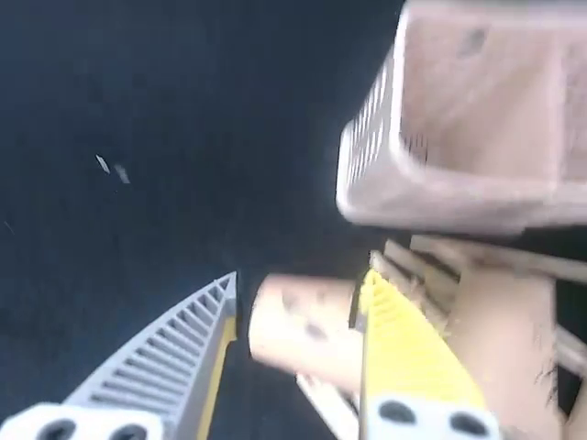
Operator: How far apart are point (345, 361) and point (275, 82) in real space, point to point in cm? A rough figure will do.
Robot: 20 cm
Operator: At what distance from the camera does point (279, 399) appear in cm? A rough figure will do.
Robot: 29 cm
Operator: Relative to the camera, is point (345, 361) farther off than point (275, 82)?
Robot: No
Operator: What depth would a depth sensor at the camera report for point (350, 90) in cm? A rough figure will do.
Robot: 31 cm
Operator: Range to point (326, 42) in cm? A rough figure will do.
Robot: 31 cm
